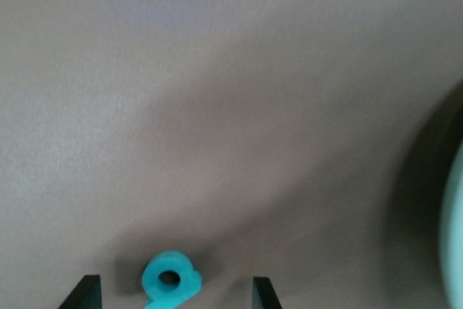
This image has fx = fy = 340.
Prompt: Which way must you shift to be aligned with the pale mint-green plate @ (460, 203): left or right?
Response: right

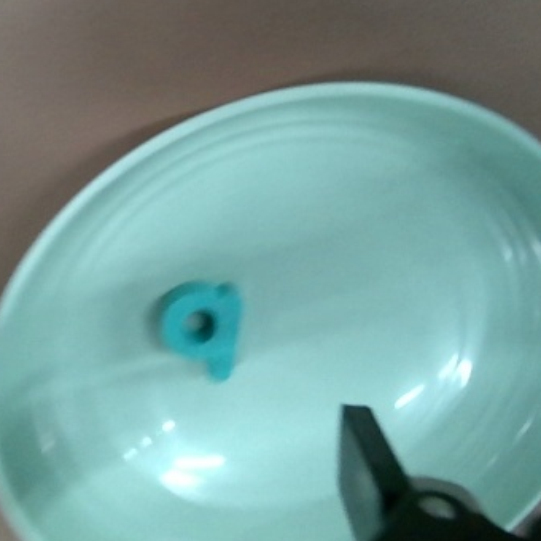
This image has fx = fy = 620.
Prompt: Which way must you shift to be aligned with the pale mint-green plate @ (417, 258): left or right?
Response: right

